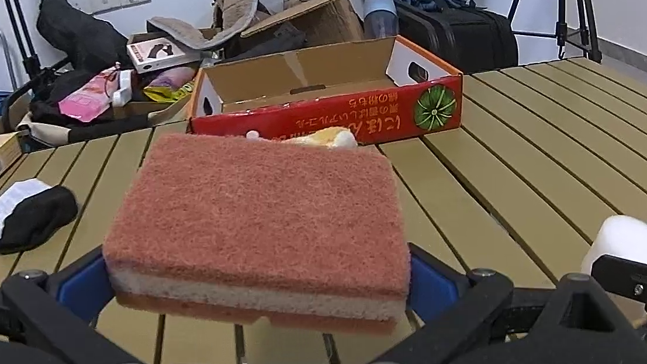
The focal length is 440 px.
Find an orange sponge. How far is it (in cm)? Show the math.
Pixel: (241, 230)
Edges: (115, 218), (406, 245)
Size in pixels = √((406 - 115)² + (245 - 218)²) = 292 px
Real size ≈ 9.1 cm
Depth = focal length · real size / size in pixels = 440 · 9.1 / 292 = 13.7 cm
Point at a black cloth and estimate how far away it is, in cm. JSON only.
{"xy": [46, 212], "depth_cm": 45.0}
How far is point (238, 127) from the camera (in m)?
0.49
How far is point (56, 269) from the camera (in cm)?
38.6
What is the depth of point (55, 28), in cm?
105.3
